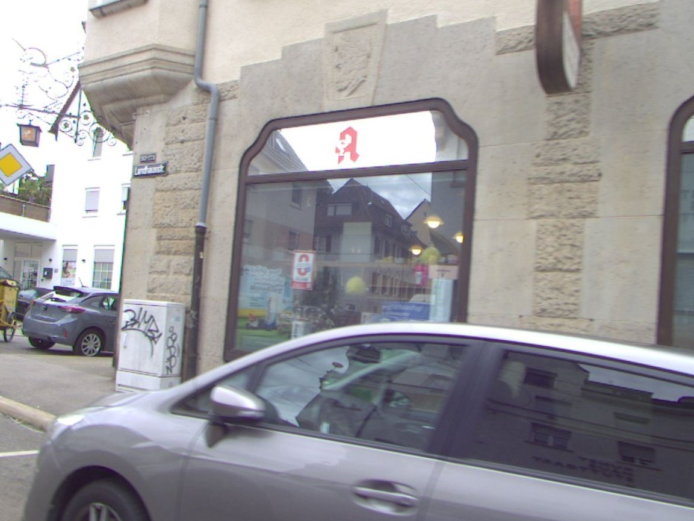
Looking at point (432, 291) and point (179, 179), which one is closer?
point (432, 291)

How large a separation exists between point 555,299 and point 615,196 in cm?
97

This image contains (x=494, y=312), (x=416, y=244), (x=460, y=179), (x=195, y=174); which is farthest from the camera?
(x=416, y=244)

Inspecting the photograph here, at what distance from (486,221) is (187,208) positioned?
391 cm

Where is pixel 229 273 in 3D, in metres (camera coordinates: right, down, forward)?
(-1.42, 0.15, 7.21)

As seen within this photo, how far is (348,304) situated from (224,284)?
154cm

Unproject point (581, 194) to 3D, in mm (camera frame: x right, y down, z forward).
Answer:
(2047, -550, 5265)

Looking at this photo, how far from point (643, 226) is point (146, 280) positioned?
5962 mm

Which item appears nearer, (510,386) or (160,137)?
(510,386)

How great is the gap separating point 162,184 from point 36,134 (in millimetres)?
2470

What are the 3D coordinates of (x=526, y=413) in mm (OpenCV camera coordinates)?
(909, 744, 2965)

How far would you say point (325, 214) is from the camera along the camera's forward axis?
1251cm

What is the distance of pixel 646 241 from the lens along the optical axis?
4.99 metres

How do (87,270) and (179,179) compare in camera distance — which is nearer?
(179,179)

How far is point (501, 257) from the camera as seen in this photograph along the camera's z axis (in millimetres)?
5547

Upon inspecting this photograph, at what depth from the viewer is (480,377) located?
2174 millimetres

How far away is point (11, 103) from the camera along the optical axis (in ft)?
29.0

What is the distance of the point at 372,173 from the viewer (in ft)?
21.0

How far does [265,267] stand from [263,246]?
333mm

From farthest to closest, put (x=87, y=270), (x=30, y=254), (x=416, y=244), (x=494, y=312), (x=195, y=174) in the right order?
(x=30, y=254) → (x=87, y=270) → (x=416, y=244) → (x=195, y=174) → (x=494, y=312)

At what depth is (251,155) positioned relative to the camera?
7.27 m

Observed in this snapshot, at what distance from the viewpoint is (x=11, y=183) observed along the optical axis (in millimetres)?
8048

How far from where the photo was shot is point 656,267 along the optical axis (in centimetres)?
491
